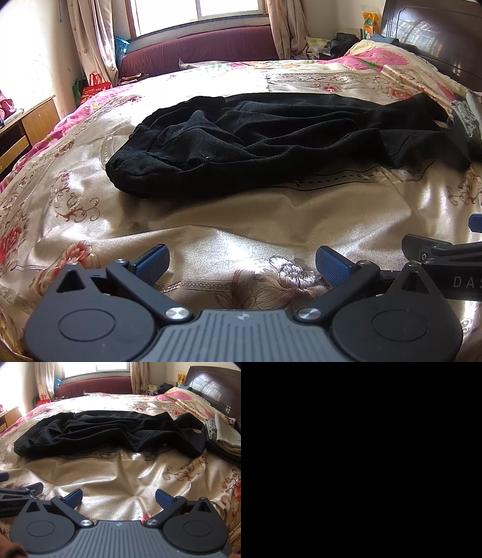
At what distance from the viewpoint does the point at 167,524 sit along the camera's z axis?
5.1 centimetres

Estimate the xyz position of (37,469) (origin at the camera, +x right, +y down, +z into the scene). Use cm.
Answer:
(-19.1, 1.3, 21.5)

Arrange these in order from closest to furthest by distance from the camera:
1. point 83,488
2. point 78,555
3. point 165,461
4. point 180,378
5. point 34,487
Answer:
point 78,555
point 34,487
point 83,488
point 165,461
point 180,378

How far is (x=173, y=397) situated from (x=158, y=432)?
806 mm

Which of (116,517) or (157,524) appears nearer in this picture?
(157,524)

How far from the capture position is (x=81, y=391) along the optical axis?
69.73 inches

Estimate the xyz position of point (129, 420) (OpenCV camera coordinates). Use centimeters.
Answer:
(3.8, -15.5, 37.2)

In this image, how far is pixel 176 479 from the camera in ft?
0.64

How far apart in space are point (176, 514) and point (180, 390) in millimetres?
1225

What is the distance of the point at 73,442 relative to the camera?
0.23 metres

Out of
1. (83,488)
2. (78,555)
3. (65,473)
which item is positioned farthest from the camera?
(65,473)

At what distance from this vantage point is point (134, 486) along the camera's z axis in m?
0.20

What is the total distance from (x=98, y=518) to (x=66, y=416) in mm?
425

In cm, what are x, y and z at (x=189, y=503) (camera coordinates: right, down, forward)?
(5.8, 3.3, 7.6)

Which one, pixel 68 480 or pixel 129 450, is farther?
pixel 129 450

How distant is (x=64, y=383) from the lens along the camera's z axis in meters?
1.72

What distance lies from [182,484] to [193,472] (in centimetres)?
5.1

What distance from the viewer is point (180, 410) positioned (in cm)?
61.9

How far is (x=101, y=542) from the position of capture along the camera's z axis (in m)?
0.04

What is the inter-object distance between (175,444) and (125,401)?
2.158 feet

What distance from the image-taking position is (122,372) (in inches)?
67.63

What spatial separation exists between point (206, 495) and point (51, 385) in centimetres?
266.8
